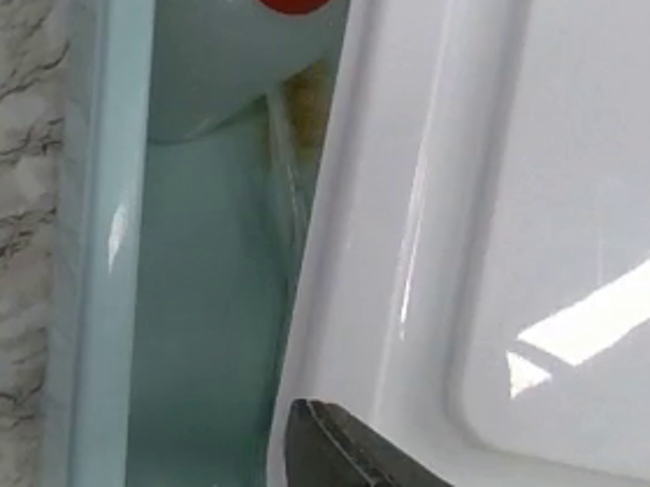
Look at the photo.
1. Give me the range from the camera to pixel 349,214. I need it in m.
Roughly 0.190 m
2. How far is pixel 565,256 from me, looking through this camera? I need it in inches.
Roughly 7.7 in
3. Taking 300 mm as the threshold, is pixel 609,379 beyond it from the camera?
No
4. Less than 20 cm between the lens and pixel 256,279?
No
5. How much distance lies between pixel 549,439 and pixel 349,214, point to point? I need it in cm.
Roughly 5.4 cm
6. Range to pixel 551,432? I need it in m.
Roughly 0.192 m
